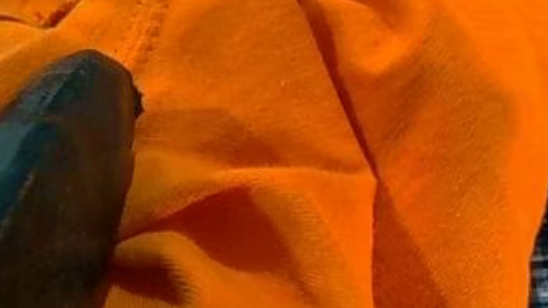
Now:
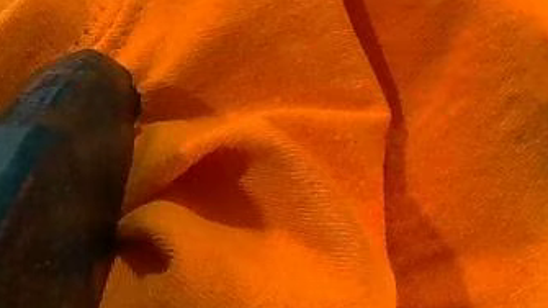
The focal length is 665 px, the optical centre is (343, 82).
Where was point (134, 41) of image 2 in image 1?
hidden
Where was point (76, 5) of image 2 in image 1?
hidden
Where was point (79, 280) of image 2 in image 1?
on the gripper
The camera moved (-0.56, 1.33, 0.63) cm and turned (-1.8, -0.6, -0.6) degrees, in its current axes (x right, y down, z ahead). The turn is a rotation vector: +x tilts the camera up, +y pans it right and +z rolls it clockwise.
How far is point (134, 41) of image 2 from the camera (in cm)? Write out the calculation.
In image 1: hidden, so can't triangulate
Estimated depth ≈ 10.1 cm
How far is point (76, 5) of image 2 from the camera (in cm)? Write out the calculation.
In image 1: hidden, so can't triangulate
Estimated depth ≈ 10.1 cm
